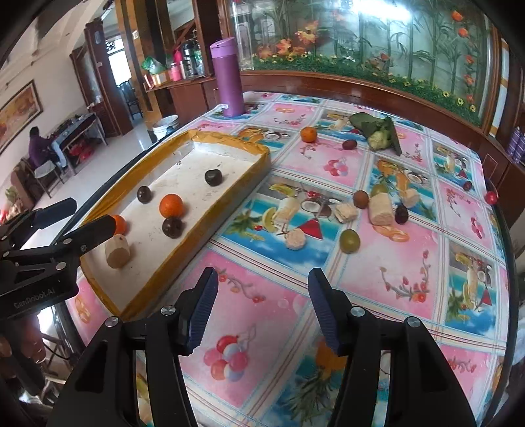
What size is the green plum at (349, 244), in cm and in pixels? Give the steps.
Physical size ≈ 2.7 cm
Endpoints: (349, 228), (349, 254)
Size in pixels = 254 − 228 = 26 px
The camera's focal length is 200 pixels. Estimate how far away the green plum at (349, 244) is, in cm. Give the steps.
Distance from the camera = focal length × physical size ÷ size in pixels = 200 × 2.7 ÷ 26 = 20.8 cm
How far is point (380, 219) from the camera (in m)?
0.211
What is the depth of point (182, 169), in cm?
33.5
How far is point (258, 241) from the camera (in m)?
0.227
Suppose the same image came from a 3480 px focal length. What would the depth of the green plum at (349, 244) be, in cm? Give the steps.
Distance from the camera = focal length × physical size ÷ size in pixels = 3480 × 2.7 ÷ 26 = 361.4 cm
